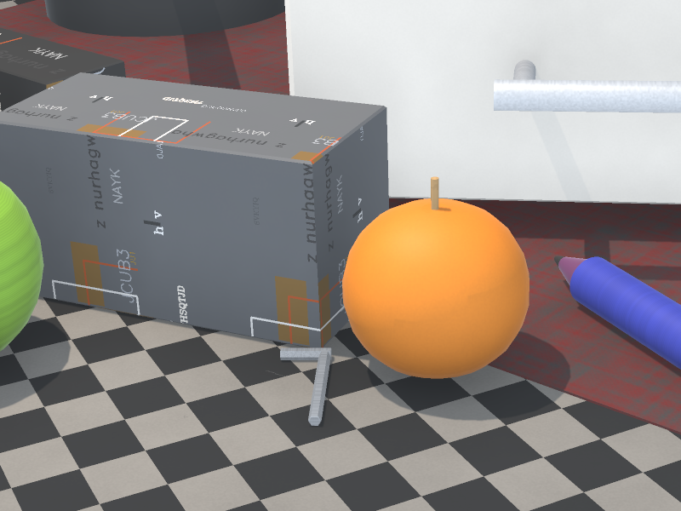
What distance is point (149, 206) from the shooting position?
466 mm

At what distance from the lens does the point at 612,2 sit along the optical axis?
493 millimetres

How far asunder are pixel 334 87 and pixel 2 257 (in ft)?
0.502

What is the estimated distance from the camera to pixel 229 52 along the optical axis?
79.3 cm

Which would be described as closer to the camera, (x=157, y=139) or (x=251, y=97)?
(x=157, y=139)

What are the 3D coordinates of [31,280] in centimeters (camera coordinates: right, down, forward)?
(-10.1, 0.8, 44.4)

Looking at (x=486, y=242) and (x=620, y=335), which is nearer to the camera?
(x=486, y=242)

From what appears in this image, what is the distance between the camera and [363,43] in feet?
1.683

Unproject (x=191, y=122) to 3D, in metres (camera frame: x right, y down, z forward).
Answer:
(-0.051, -0.046, 0.471)

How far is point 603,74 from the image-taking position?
0.504 meters

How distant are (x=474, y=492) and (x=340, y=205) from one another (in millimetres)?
117

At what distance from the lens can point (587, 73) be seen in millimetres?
505

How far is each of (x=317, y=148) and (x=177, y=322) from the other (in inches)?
3.40

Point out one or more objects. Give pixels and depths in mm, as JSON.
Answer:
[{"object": "box", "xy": [197, 200], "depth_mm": 456}]

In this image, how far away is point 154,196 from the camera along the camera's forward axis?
1.520 feet

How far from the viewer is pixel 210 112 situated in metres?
0.480

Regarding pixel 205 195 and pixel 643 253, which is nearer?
pixel 205 195

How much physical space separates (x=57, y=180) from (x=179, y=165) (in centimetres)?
5.2
